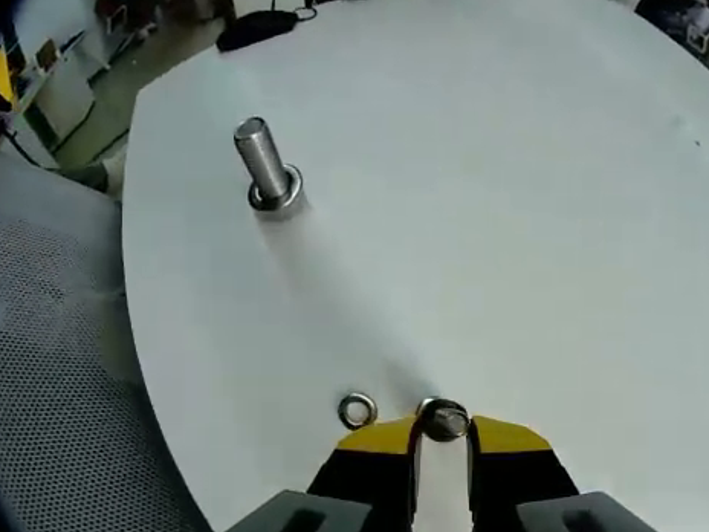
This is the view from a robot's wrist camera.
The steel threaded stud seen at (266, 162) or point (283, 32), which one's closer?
The steel threaded stud seen at (266, 162)

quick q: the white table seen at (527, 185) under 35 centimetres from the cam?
Yes

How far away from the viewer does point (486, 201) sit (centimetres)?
About 19.0 centimetres

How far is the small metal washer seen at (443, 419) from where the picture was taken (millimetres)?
About 113 millimetres

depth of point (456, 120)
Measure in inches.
About 8.9 inches

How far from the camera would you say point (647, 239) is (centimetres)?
About 16.4 centimetres

